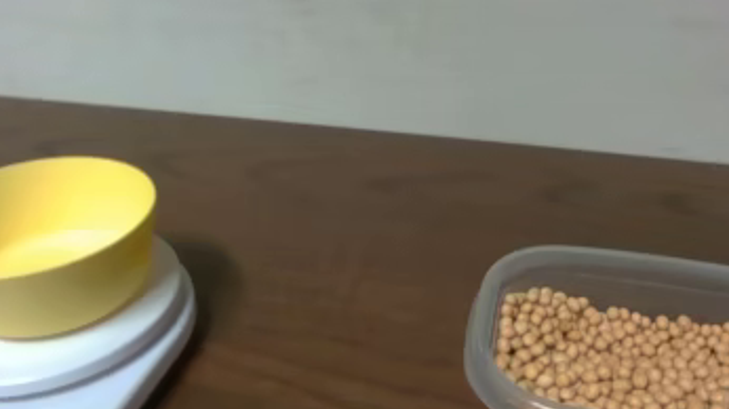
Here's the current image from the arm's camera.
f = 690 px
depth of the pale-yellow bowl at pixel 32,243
About 386 mm.
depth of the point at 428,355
About 370 mm.
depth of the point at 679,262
About 316 mm.
